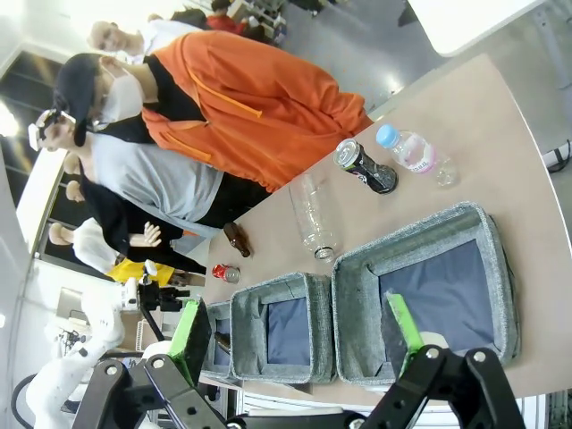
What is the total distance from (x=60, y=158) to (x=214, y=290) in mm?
5199

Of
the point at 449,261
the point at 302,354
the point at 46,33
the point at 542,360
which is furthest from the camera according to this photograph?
the point at 46,33

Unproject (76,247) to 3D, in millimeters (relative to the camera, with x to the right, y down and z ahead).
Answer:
(-1557, 193, 2052)

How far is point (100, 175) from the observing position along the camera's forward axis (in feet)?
3.73

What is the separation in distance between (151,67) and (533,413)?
1125mm

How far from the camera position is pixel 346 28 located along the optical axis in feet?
8.16

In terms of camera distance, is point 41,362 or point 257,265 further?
point 41,362

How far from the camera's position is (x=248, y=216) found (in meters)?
1.10

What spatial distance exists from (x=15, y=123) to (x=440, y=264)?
5.67 meters

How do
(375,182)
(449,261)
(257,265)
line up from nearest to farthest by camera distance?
(449,261), (375,182), (257,265)

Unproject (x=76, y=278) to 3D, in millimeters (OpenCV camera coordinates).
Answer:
(-3525, 961, 4595)

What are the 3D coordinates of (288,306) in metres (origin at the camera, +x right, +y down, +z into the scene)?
(0.004, 0.208, 0.777)

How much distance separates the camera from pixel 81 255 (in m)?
2.07

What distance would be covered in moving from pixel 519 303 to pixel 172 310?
86.6 cm

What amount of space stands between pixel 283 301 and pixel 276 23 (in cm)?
361.0

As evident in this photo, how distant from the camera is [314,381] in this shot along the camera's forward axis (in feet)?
1.87

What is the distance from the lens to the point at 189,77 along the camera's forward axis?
0.71 meters

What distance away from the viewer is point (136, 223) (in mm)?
1212

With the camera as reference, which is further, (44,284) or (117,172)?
(44,284)

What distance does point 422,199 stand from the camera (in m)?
0.55

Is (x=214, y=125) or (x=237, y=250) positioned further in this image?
(x=237, y=250)

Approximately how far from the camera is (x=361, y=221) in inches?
26.04

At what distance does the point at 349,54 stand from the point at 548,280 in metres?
2.47
